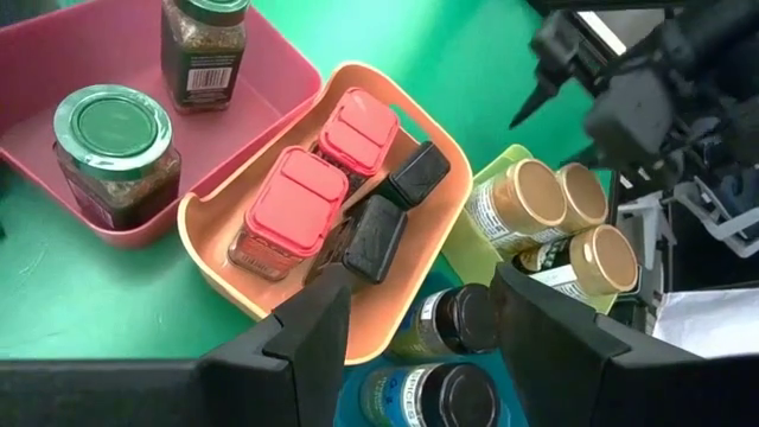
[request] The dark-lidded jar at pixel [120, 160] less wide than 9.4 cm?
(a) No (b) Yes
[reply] (b) Yes
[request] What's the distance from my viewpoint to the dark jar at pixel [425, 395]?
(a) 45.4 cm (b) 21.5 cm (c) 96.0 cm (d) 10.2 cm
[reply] (b) 21.5 cm
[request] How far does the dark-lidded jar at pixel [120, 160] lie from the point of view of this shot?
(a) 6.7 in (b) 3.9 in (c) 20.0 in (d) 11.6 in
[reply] (a) 6.7 in
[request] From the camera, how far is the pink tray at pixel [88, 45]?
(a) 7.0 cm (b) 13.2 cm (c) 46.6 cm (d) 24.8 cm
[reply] (d) 24.8 cm
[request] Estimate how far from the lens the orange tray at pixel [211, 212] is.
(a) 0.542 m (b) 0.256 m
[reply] (b) 0.256 m
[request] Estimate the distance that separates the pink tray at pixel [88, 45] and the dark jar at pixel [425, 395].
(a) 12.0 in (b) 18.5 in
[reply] (a) 12.0 in
